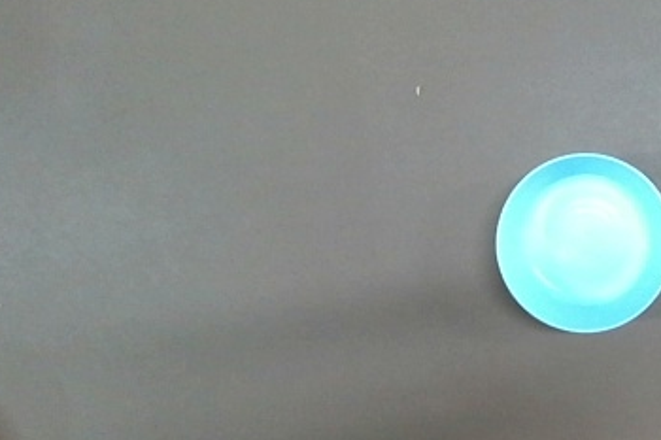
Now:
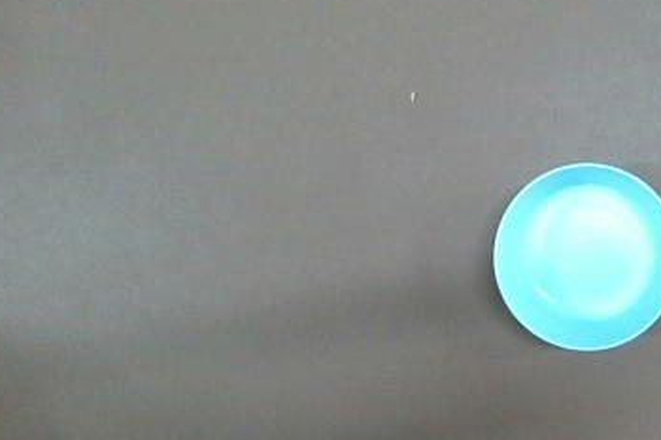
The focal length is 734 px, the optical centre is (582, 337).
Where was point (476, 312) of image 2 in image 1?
[479, 297]
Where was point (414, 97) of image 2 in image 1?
[419, 91]
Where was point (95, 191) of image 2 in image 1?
[113, 183]
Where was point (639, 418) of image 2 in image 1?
[636, 399]
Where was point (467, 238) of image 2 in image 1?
[470, 227]
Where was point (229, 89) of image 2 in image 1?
[242, 84]
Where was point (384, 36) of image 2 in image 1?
[390, 33]
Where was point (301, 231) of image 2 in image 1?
[311, 220]
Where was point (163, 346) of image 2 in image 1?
[178, 331]
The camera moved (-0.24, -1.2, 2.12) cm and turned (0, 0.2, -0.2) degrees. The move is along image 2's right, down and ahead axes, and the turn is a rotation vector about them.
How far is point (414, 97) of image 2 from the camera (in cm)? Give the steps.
Match in image 1: (419, 91)
Lens distortion: small
Without the rotation = (419, 91) rotated by (0, -0.2, 0.2) degrees = (417, 90)
Disparity in y = 90 - 97 = -7 px, too small to triangulate
Estimated depth ≈ 49.4 cm
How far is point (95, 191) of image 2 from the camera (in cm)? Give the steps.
Match in image 1: (113, 183)
Lens distortion: too large to triangulate
Estimated depth ≈ 50.8 cm
